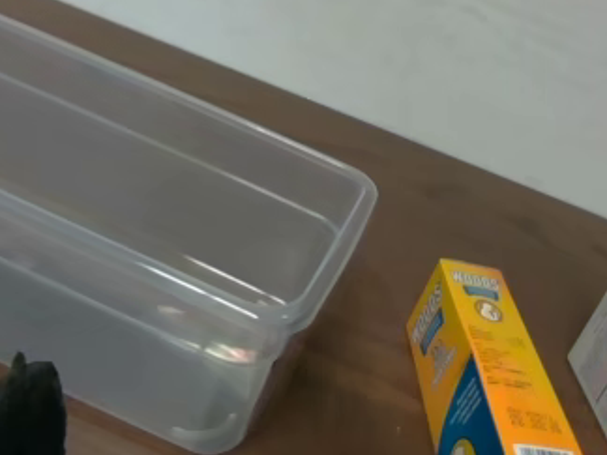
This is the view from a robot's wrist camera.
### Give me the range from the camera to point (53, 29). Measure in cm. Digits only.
58.5

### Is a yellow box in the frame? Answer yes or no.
yes

